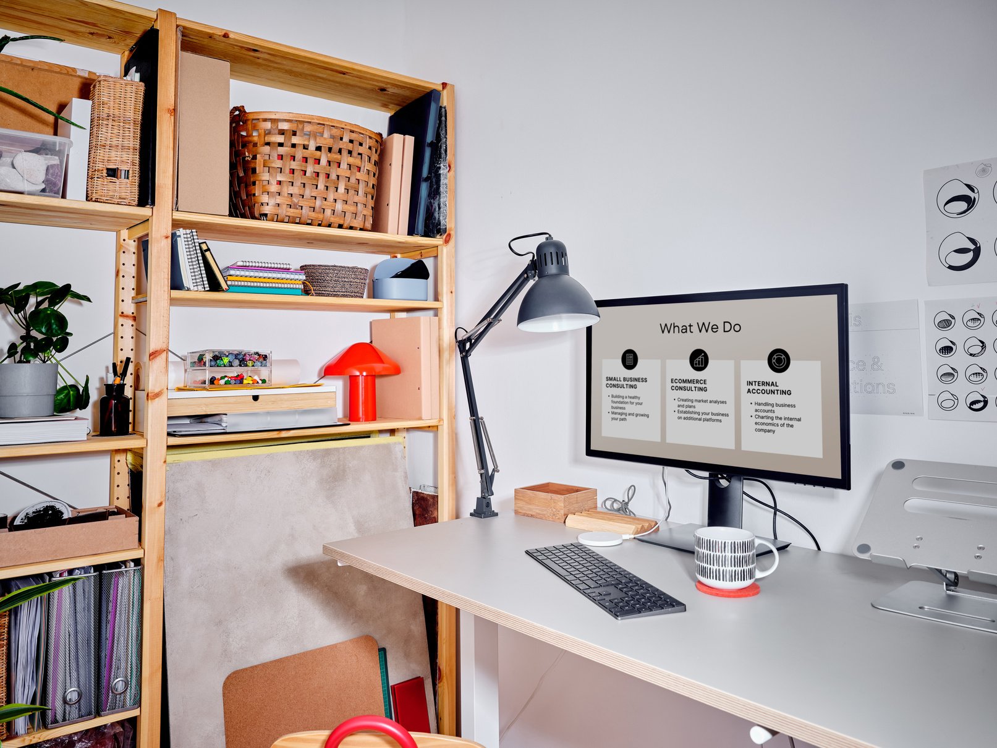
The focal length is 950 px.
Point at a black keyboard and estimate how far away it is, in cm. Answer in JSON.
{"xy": [606, 582], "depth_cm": 156.5}
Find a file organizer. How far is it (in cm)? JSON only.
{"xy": [70, 650], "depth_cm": 191.6}
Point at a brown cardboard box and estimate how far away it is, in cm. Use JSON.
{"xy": [203, 133], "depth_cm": 212.6}
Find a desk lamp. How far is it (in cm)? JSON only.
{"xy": [533, 317], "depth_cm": 184.0}
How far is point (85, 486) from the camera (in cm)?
219.2
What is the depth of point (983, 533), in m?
1.47
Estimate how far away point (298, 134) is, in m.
2.21
